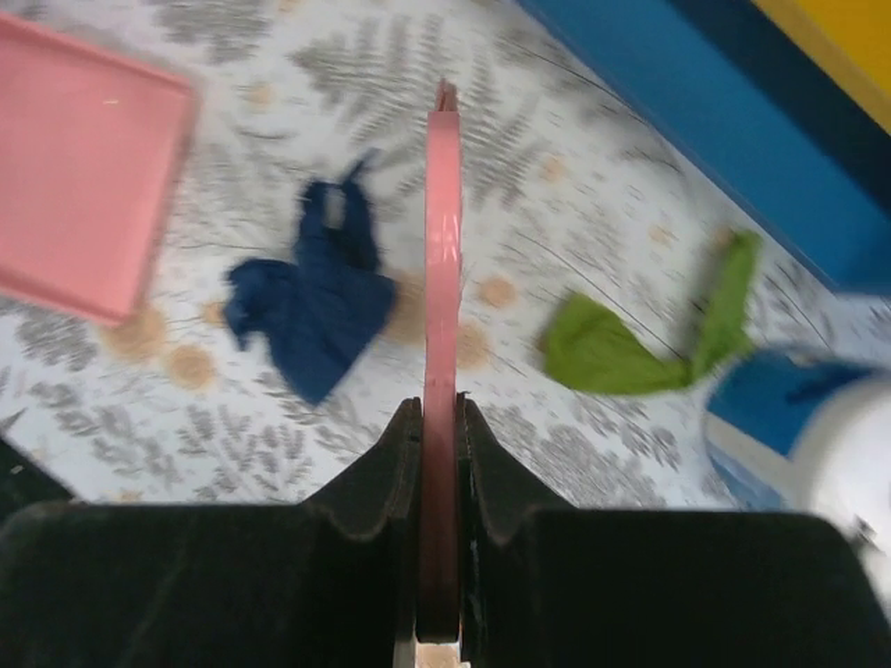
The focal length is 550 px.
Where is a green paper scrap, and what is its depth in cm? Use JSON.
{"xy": [595, 355], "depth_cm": 33.0}
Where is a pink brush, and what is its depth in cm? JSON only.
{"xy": [437, 594], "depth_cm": 10.5}
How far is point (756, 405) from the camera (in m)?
0.307
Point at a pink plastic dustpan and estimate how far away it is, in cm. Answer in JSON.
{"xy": [93, 121], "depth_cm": 31.9}
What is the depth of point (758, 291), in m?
0.345
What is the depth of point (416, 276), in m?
0.338
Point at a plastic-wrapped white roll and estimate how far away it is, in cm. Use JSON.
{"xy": [797, 425], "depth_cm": 27.4}
